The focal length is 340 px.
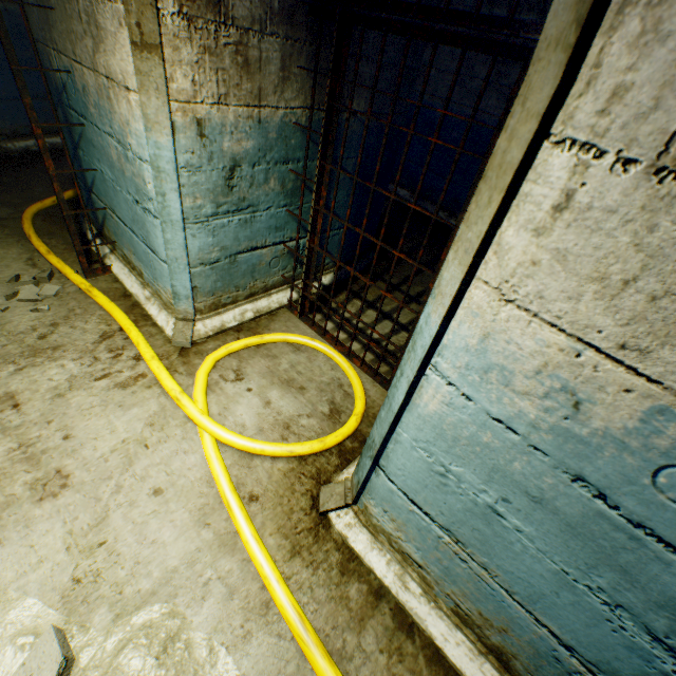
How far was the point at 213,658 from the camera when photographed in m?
1.40

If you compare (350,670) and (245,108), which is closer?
(350,670)

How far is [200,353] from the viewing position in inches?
104

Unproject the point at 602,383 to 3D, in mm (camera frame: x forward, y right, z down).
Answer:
(754, 591, 103)

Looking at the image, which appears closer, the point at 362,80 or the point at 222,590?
the point at 222,590

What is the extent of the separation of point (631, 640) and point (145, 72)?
9.40 feet

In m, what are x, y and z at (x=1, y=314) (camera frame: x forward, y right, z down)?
(2.56, -2.55, -0.18)

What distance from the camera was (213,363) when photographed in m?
2.53

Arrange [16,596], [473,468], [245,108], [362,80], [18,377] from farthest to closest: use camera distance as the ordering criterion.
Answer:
[362,80], [18,377], [245,108], [16,596], [473,468]

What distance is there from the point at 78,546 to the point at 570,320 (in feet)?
7.22

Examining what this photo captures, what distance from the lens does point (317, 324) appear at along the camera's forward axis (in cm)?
306

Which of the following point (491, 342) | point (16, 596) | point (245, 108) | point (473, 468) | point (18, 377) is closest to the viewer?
point (491, 342)

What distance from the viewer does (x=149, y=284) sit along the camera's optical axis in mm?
2822

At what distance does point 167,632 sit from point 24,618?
1.88 feet

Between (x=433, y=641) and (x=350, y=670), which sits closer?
(x=350, y=670)

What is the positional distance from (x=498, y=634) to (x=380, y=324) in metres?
2.37

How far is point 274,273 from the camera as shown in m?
3.01

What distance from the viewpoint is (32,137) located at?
4.84 m

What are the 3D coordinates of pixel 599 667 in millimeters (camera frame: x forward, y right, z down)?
(1068, 826, 1040)

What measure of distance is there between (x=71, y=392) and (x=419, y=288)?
3360 millimetres

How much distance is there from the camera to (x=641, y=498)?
79 cm

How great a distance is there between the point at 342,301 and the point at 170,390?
1.86m

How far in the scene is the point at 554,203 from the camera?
690mm
